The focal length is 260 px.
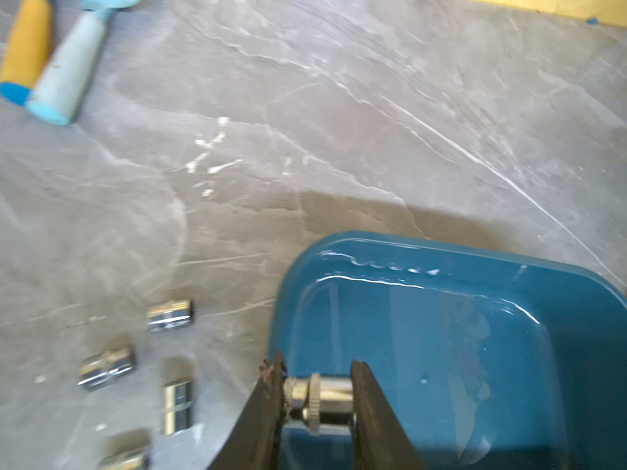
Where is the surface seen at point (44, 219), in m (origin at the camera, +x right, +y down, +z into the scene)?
(-0.202, -0.011, 0.195)

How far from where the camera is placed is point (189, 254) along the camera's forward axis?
20.5cm

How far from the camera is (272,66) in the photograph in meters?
0.265

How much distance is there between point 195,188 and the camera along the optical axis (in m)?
0.219

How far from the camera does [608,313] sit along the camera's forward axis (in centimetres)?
18.2

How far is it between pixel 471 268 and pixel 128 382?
24.9cm

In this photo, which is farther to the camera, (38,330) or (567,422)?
(567,422)

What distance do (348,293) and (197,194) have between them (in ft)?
0.479

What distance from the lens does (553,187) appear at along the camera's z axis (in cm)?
27.8

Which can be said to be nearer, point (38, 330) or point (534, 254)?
point (38, 330)

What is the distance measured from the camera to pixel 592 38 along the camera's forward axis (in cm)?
36.5

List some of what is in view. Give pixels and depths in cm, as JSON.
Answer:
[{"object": "small chrome steel socket", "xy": [321, 400], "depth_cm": 7.9}]

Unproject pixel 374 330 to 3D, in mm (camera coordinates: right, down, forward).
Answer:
(47, 69, 206)

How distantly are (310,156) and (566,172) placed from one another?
0.925ft

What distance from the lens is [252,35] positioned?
27.2 centimetres

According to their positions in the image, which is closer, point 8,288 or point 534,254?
point 8,288

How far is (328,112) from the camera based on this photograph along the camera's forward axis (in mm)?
260

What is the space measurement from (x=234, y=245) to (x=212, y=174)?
62mm
